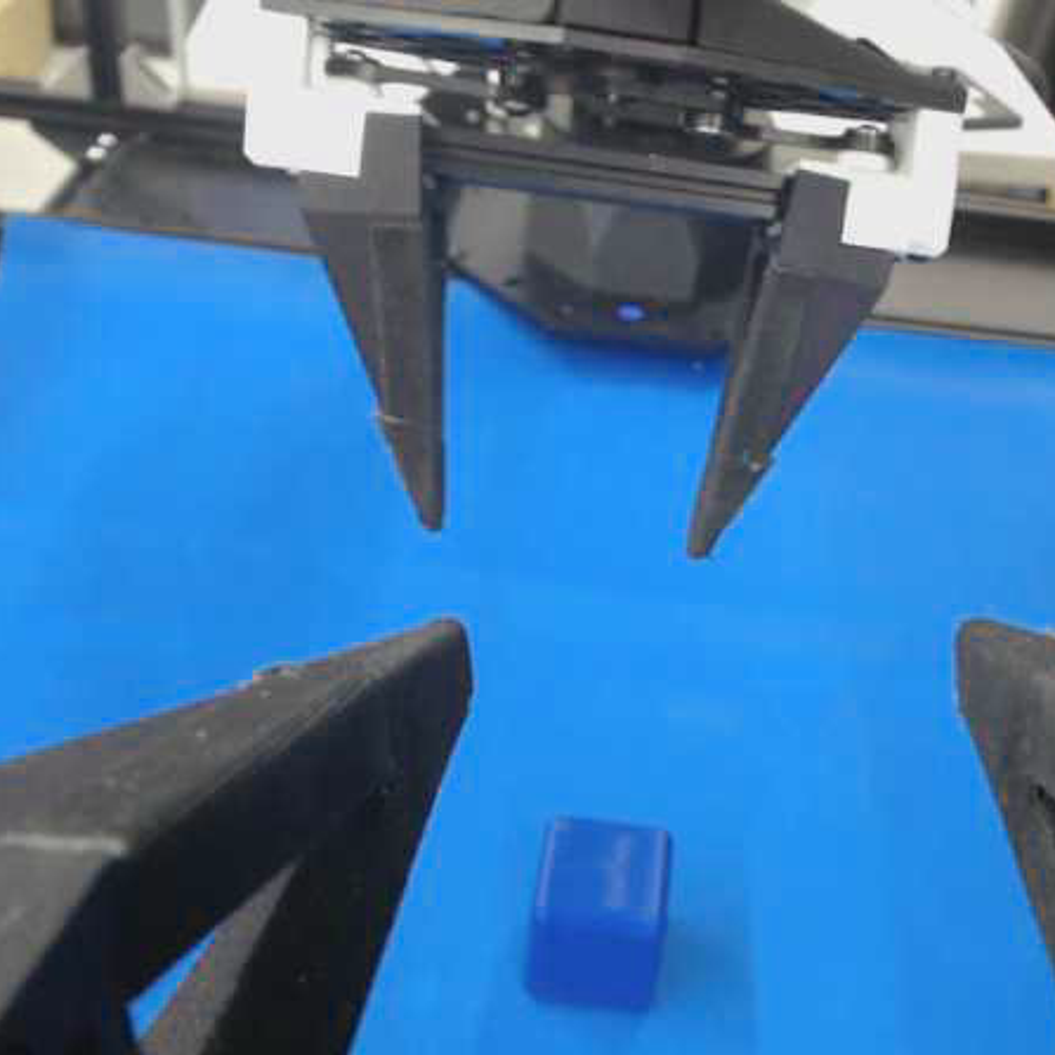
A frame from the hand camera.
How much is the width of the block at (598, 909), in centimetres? 3.7 centimetres
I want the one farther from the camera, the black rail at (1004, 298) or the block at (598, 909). the black rail
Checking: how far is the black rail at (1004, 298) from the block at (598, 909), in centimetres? 53.7 centimetres
